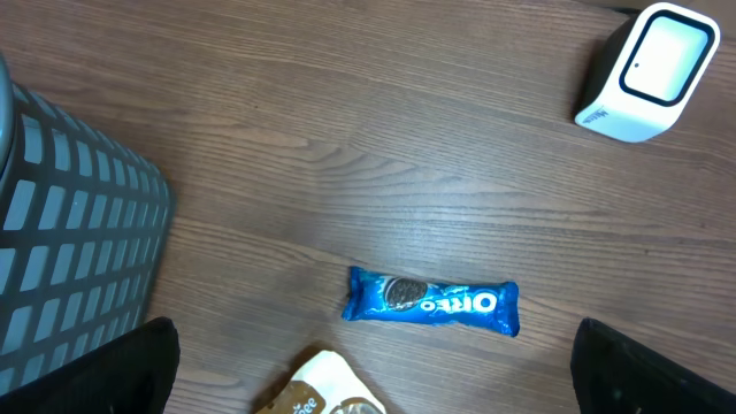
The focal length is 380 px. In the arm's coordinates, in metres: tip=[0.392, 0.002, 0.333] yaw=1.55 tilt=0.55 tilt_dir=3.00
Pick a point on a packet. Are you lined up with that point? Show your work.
Packet: pixel (326, 390)
Where the gripper would land: (347, 262)
Offset right in the image ≈ -0.022 m
Offset up in the image ≈ -0.134 m
Image right, in the arm's axes = (cos(yaw), sin(yaw)) = (cos(1.55), sin(1.55)) = (0.021, 1.000)
Image up, in the arm's axes = (-sin(yaw), cos(yaw)) = (-1.000, 0.021)
Move = offset right * image right + offset up * image up = -0.022 * (0.021, 1.000) + (-0.134) * (-1.000, 0.021) = (0.134, -0.025) m
Goal = tip + move = (0.392, 0.002) + (0.134, -0.025) = (0.526, -0.023) m
Distance to move = sqrt(0.134^2 + (-0.025)^2) = 0.136 m
Lined up (within 0.02 m)? 0.136 >= 0.02, so no
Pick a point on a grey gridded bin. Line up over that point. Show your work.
Grey gridded bin: pixel (85, 194)
Where the gripper would land: (347, 262)
Offset right in the image ≈ -0.172 m
Offset up in the image ≈ 0.053 m
Image right, in the arm's axes = (cos(yaw), sin(yaw)) = (cos(1.55), sin(1.55)) = (0.021, 1.000)
Image up, in the arm's axes = (-sin(yaw), cos(yaw)) = (-1.000, 0.021)
Move = offset right * image right + offset up * image up = -0.172 * (0.021, 1.000) + 0.053 * (-1.000, 0.021) = (-0.057, -0.171) m
Goal = tip + move = (0.392, 0.002) + (-0.057, -0.171) = (0.335, -0.169) m
Distance to move = sqrt((-0.057)^2 + (-0.171)^2) = 0.180 m
Already lined up (within 0.02 m)? 0.180 >= 0.02, so no
